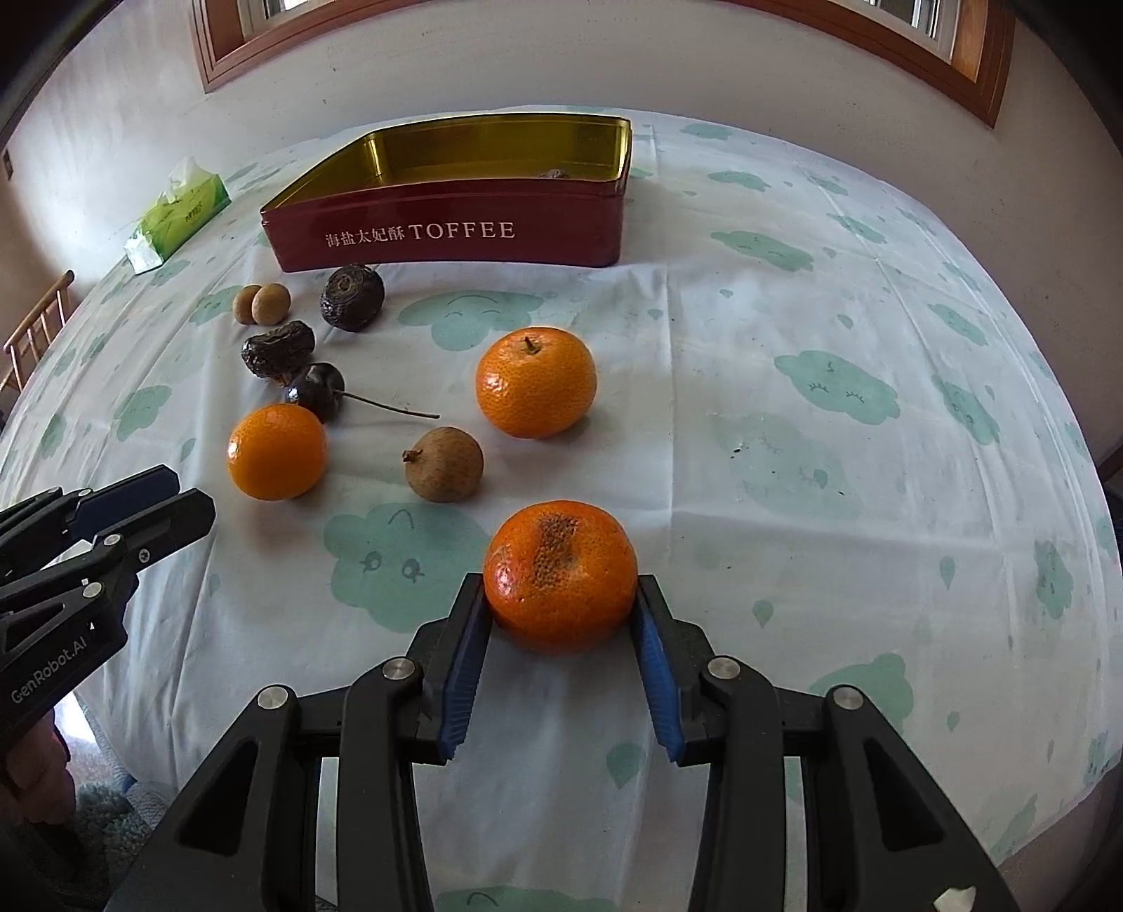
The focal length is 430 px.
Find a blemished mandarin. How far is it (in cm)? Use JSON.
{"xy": [560, 572], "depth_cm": 10.0}
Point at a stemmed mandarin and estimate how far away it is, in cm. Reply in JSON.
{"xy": [535, 381], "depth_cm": 13.5}
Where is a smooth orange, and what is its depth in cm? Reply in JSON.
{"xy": [276, 452], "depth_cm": 12.5}
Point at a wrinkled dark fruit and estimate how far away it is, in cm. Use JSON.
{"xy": [353, 296], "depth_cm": 18.1}
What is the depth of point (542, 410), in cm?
13.8
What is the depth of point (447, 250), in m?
0.216
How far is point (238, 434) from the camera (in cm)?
12.5
